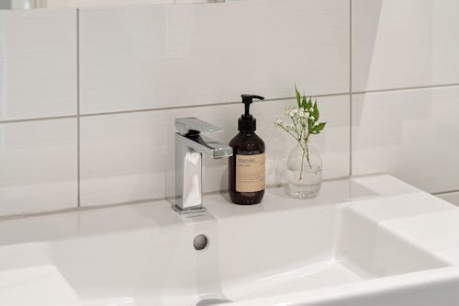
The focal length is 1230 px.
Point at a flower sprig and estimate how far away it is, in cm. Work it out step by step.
Position in the image: (302, 123)
Opposite edges: (296, 85), (301, 178)
Size in the image = sqrt((301 - 296)^2 + (178 - 85)^2) = 93 px
True size ≈ 17.9 cm
Depth = focal length * true size / size in the image = 1230 * 17.9 / 93 = 236.7 cm
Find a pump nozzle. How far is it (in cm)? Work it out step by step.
Position in the image: (247, 116)
Opposite edges: (245, 130), (251, 95)
Size in the image = sqrt((251 - 245)^2 + (130 - 95)^2) = 36 px
True size ≈ 6.6 cm
Depth = focal length * true size / size in the image = 1230 * 6.6 / 36 = 225.5 cm
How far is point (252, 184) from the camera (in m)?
2.32
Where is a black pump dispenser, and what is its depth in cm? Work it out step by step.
Position in the image: (247, 160)
Opposite edges: (245, 204), (249, 95)
Size in the image = sqrt((249 - 245)^2 + (204 - 95)^2) = 109 px
True size ≈ 20.5 cm
Depth = focal length * true size / size in the image = 1230 * 20.5 / 109 = 231.3 cm
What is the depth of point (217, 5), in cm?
231.6
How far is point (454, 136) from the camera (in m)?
2.59
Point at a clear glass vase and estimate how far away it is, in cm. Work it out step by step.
Position in the image: (304, 172)
Opposite edges: (304, 198), (305, 143)
Size in the image = sqrt((305 - 304)^2 + (198 - 143)^2) = 55 px
True size ≈ 10.5 cm
Depth = focal length * true size / size in the image = 1230 * 10.5 / 55 = 234.8 cm
